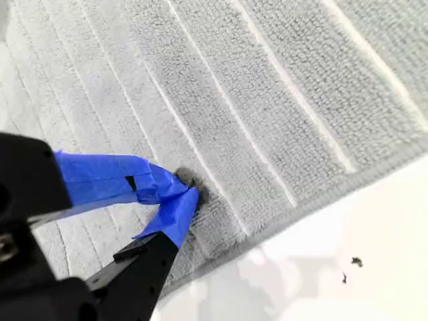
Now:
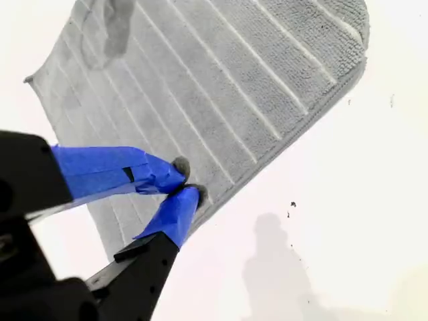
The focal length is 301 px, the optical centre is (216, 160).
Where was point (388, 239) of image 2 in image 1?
out of view
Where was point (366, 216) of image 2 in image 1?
out of view
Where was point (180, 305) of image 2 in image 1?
out of view
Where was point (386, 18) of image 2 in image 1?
out of view
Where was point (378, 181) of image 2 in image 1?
out of view
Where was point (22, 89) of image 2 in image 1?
out of view
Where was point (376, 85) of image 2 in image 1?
out of view
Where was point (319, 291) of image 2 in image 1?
out of view
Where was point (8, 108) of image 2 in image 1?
out of view
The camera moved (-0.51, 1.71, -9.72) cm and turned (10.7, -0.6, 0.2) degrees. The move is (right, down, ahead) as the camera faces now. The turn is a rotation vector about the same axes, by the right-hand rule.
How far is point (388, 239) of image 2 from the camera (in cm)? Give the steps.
Same point in image 1: out of view, so can't triangulate
Estimated depth ≈ 17.9 cm
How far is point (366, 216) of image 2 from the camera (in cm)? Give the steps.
Same point in image 1: out of view, so can't triangulate
Estimated depth ≈ 18.6 cm
